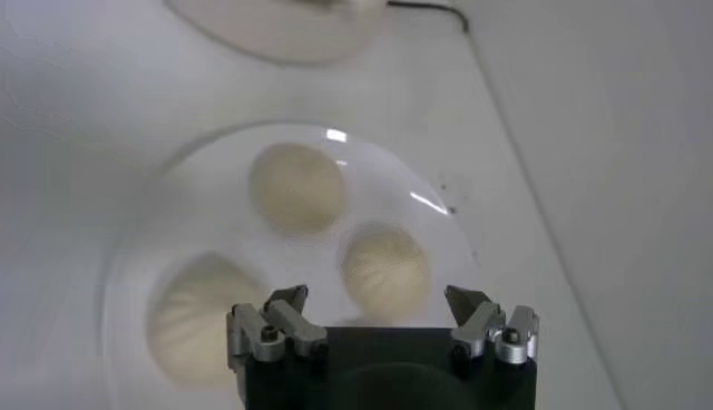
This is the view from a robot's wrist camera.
quick q: point (x=507, y=86) under 100 cm from the cam?
Yes

Estimate the distance from the camera to point (x=363, y=155).
~33.9 cm

which one is more distant point (x=427, y=210) or point (x=142, y=321)
Point (x=427, y=210)

Camera-to-point (x=328, y=132) range?
~32.9 cm

What's the camera's distance to point (x=353, y=389)?
~12.6 cm

Distance, point (x=142, y=321) to point (x=116, y=62)?
~20.7 cm

Tell me how far into the scene point (x=116, y=62) sits, measured from the camera.
~29.5 cm

